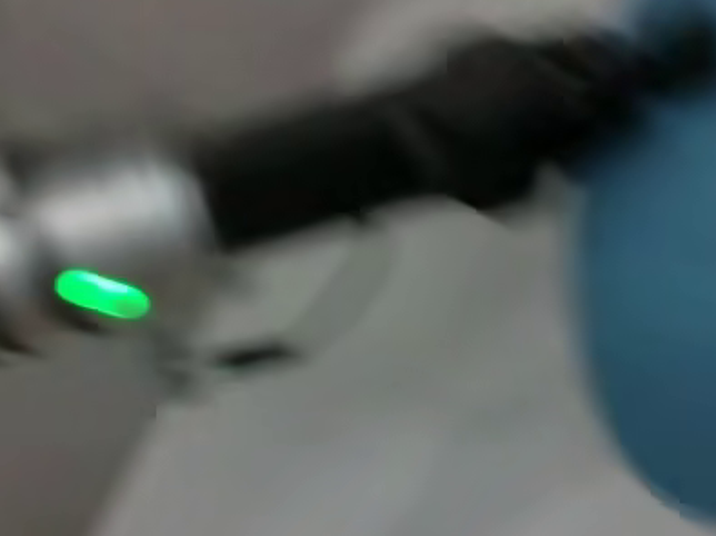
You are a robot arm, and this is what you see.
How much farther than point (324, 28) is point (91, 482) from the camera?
about 18.6 cm
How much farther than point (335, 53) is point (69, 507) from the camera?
about 14.8 cm
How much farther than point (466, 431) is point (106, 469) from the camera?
about 48.3 cm
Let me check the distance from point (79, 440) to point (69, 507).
about 6.6 cm
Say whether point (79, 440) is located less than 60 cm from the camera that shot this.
no
